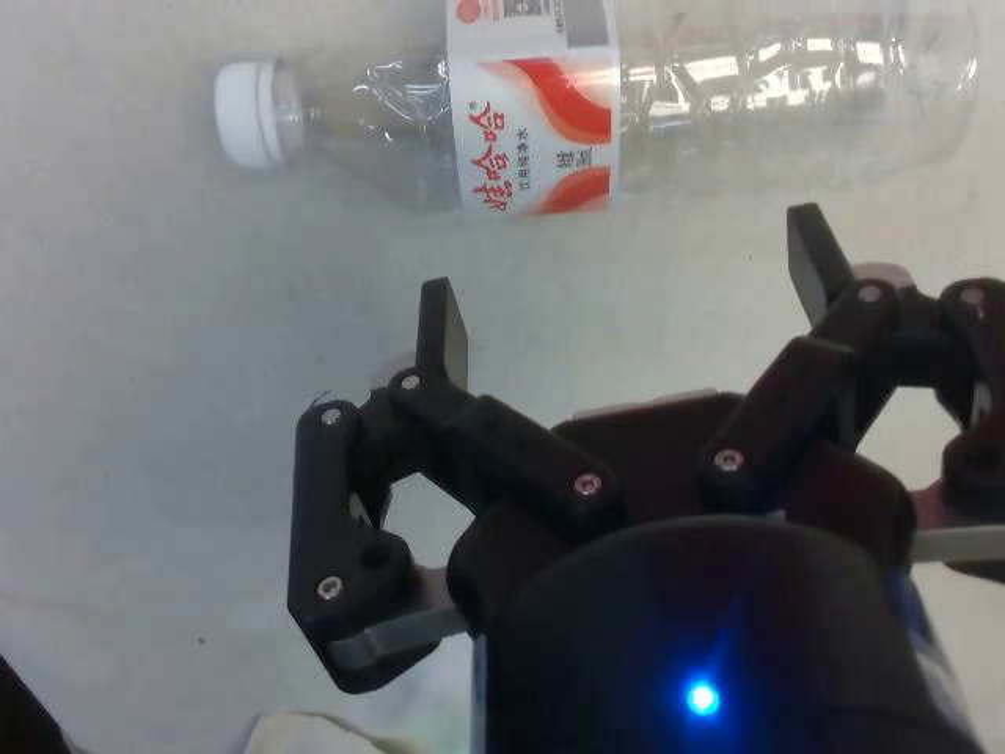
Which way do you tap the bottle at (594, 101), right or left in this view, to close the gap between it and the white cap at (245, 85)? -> Left.
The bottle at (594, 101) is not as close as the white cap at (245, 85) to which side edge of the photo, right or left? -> Left.
